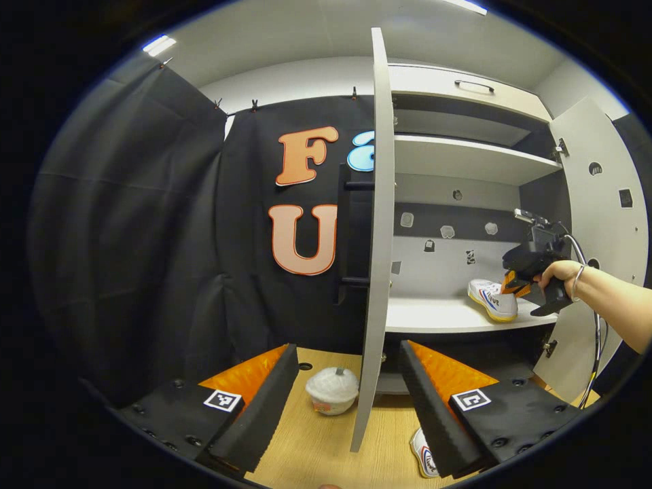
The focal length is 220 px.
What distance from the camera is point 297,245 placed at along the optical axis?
2.764ft

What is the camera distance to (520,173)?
407 millimetres

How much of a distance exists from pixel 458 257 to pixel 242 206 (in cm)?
89.1

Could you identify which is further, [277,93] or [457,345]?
[277,93]

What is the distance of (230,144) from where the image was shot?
0.956 metres

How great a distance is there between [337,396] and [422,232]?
1.839ft

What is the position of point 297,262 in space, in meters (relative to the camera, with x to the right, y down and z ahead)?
(-0.111, 0.079, 0.842)

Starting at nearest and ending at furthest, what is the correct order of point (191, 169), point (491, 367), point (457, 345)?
point (491, 367), point (457, 345), point (191, 169)

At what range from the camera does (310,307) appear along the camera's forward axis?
2.681 feet

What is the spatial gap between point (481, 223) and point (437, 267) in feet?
0.713

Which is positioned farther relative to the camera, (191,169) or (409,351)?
(191,169)

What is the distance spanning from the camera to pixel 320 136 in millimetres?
837

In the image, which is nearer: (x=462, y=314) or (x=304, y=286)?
(x=462, y=314)

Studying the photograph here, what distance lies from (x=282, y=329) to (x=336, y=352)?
0.249m

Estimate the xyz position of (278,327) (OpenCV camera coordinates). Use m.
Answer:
(-0.213, 0.398, 0.856)

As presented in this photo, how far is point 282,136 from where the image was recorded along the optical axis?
886mm

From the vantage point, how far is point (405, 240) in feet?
1.987

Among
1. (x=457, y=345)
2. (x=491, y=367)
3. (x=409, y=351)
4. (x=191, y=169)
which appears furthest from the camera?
(x=191, y=169)

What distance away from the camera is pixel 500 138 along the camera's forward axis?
18.52 inches

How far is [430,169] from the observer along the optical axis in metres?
0.545

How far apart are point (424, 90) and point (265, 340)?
116.1cm

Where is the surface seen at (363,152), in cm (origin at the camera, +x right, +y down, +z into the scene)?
(12.6, -38.0, 71.4)

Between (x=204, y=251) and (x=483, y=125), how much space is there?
1191mm
